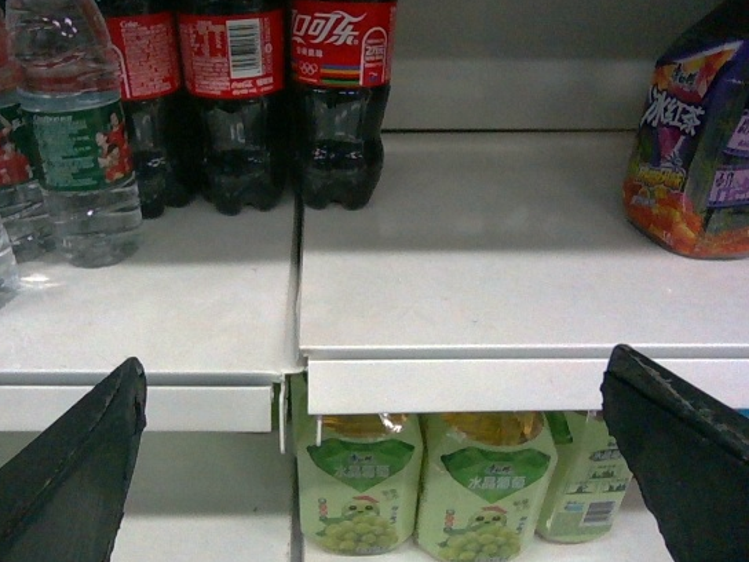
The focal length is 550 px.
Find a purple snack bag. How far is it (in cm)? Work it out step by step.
Position in the image: (694, 138)
Endpoints: (685, 30), (685, 255)
Size in pixels = 255 - 30 = 225 px
Real size ≈ 15.1 cm
Depth = focal length · real size / size in pixels = 550 · 15.1 / 225 = 36.9 cm
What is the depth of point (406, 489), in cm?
41.3
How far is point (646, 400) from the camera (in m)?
0.088
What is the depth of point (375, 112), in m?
0.420
